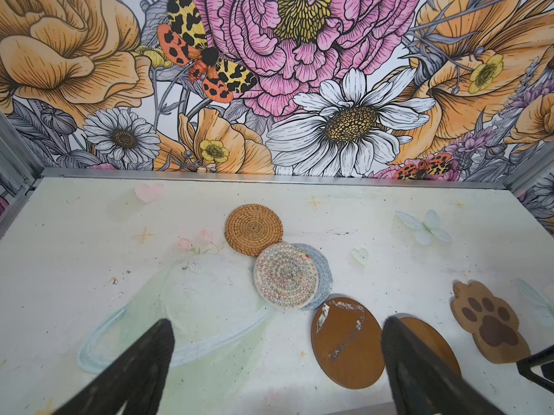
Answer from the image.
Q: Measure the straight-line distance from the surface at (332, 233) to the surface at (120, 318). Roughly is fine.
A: 366 millimeters
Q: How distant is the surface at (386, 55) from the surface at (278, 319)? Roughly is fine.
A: 439 millimeters
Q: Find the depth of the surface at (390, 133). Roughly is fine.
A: 508 millimeters
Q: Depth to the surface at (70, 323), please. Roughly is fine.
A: 314 millimeters
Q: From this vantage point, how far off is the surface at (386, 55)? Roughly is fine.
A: 387 millimeters
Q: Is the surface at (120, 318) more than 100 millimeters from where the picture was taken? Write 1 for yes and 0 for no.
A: 1
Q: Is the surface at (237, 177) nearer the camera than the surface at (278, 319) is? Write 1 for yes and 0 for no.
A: 0
